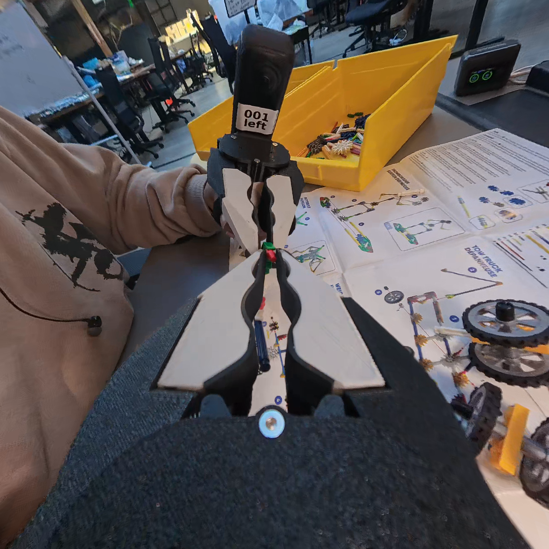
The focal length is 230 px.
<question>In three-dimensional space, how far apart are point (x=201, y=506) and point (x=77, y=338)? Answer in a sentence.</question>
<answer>The actual distance between point (x=201, y=506) and point (x=77, y=338) is close to 0.281m.</answer>
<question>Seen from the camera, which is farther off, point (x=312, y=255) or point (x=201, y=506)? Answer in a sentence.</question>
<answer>Between point (x=312, y=255) and point (x=201, y=506), the more distant from the lens is point (x=312, y=255).</answer>
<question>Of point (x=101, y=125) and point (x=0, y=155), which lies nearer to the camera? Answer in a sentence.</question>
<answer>The nearer to the camera, of point (x=101, y=125) and point (x=0, y=155), is point (x=0, y=155).</answer>
